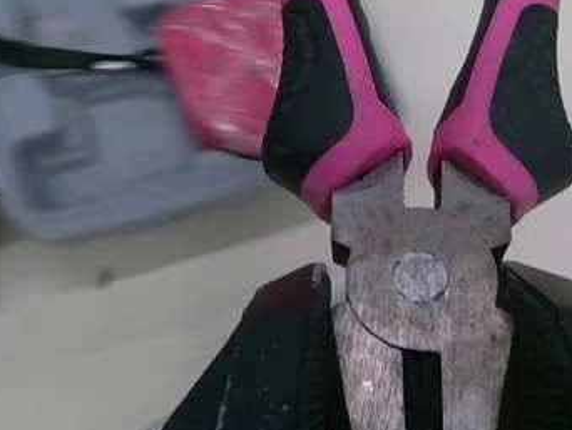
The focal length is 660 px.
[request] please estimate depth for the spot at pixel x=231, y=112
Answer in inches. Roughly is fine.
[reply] 8 in
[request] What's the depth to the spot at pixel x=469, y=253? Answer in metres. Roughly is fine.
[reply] 0.09 m
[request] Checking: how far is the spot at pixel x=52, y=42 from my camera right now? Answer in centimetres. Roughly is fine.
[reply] 21 cm
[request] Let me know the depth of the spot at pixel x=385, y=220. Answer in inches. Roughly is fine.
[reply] 4 in
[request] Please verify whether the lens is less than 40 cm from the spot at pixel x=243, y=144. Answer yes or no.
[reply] Yes
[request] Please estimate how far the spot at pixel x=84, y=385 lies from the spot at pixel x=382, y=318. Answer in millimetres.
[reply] 129 mm
